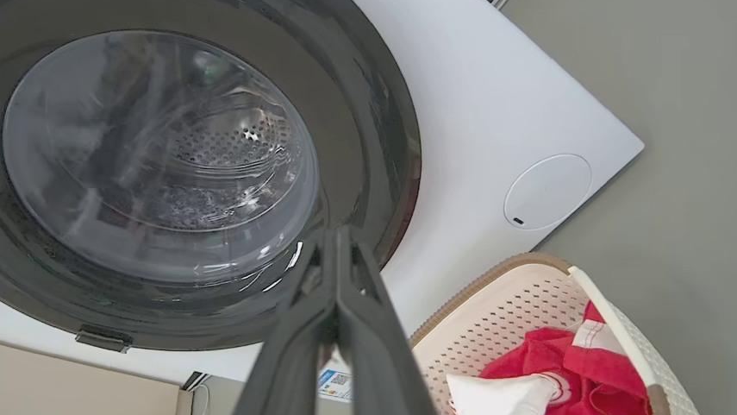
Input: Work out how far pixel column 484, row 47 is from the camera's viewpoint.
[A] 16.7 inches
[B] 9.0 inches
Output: [A]
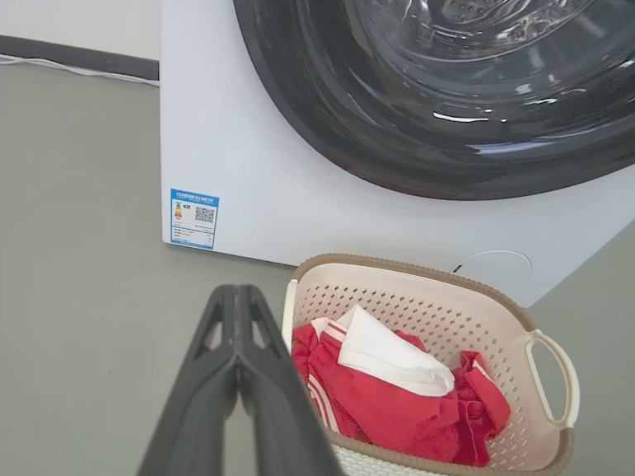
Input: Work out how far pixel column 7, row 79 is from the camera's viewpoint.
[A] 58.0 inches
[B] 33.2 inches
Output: [B]
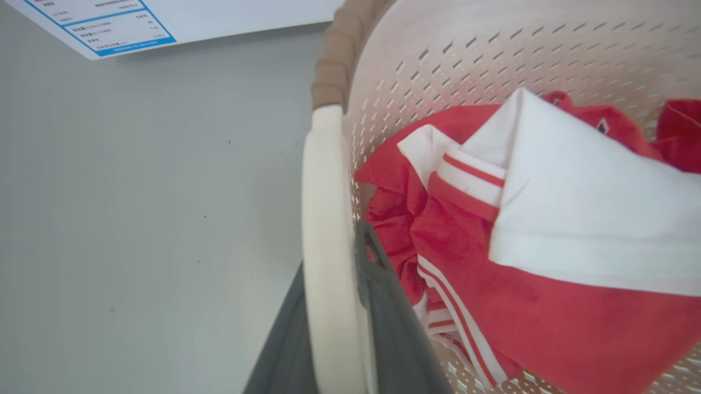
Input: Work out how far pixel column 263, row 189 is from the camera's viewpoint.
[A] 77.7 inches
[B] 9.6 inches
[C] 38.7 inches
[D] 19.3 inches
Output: [B]
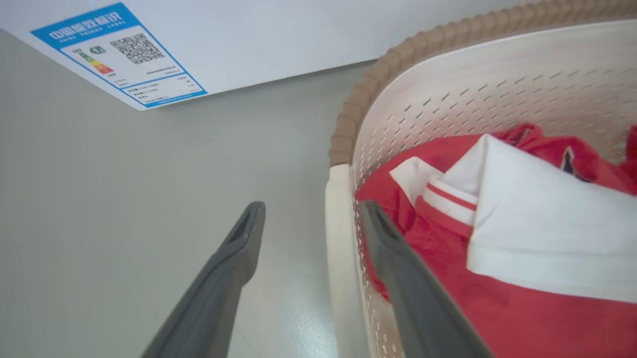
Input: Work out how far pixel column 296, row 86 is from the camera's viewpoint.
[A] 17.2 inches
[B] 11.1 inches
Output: [B]
